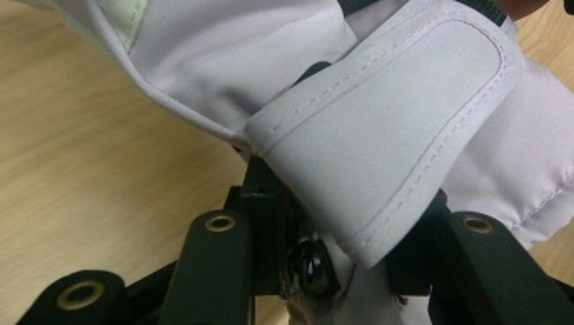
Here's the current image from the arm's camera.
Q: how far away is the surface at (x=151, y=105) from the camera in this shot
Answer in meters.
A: Close to 0.214 m.
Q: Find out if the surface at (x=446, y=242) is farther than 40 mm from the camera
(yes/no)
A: yes
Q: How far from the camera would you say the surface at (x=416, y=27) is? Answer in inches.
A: 3.2 in from the camera.
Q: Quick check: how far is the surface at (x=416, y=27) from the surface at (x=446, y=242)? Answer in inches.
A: About 1.9 in apart.
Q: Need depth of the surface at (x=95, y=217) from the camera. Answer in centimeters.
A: 18.2 cm or so.
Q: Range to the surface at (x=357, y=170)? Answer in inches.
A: 2.8 in or so.
